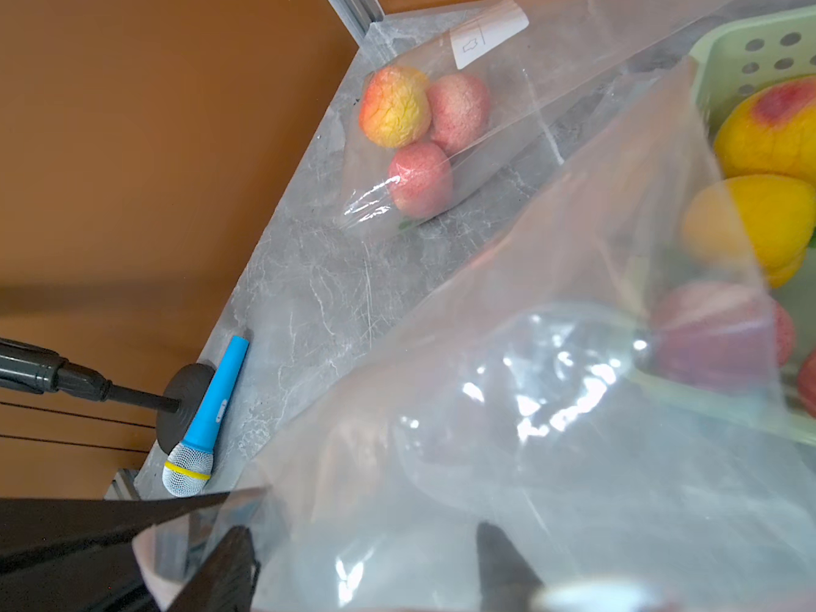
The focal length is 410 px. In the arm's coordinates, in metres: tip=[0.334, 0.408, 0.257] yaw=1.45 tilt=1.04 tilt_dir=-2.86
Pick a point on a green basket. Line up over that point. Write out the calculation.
Green basket: pixel (757, 47)
Going straight down, the gripper lands at: (566, 537)
Gap right in the image ≈ 0.165 m
Gap up in the image ≈ 0.245 m
Image right, in the arm's axes = (cos(yaw), sin(yaw)) = (cos(1.45), sin(1.45)) = (0.121, 0.993)
Image up, in the arm's axes = (-sin(yaw), cos(yaw)) = (-0.993, 0.121)
Move = gap right × image right + gap up × image up = 0.165 × (0.121, 0.993) + 0.245 × (-0.993, 0.121) = (-0.223, 0.193) m
Goal = tip + move = (0.334, 0.408) + (-0.223, 0.193) = (0.111, 0.601) m
Length of the move = √((-0.223)² + 0.193²) = 0.295 m
Lined up before the move (within 0.02 m)? 0.295 ≥ 0.02, so no
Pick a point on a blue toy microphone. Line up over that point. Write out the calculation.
Blue toy microphone: pixel (190, 457)
Going straight down, the gripper lands at: (566, 537)
Gap right in the image ≈ -0.362 m
Gap up in the image ≈ 0.070 m
Image right, in the arm's axes = (cos(yaw), sin(yaw)) = (cos(1.45), sin(1.45)) = (0.121, 0.993)
Image up, in the arm's axes = (-sin(yaw), cos(yaw)) = (-0.993, 0.121)
Move = gap right × image right + gap up × image up = -0.362 × (0.121, 0.993) + 0.070 × (-0.993, 0.121) = (-0.113, -0.351) m
Goal = tip + move = (0.334, 0.408) + (-0.113, -0.351) = (0.221, 0.057) m
Length of the move = √((-0.113)² + (-0.351)²) = 0.369 m
Lined up before the move (within 0.02 m)? 0.369 ≥ 0.02, so no
